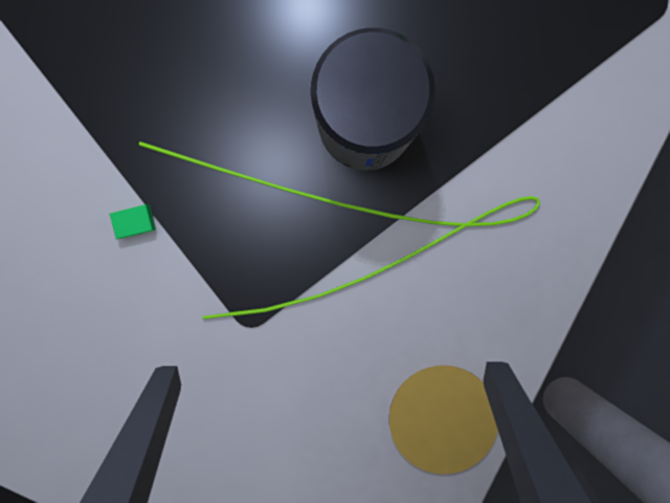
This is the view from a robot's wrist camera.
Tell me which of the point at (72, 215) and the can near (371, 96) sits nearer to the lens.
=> The can near (371, 96).
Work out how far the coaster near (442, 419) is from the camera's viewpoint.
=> 44 centimetres.
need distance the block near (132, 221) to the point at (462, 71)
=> 28 centimetres.
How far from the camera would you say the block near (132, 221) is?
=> 42 centimetres.
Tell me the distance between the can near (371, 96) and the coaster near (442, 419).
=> 26 centimetres.
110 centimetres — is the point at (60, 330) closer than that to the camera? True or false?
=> True.
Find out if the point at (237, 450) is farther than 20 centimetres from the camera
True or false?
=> True.
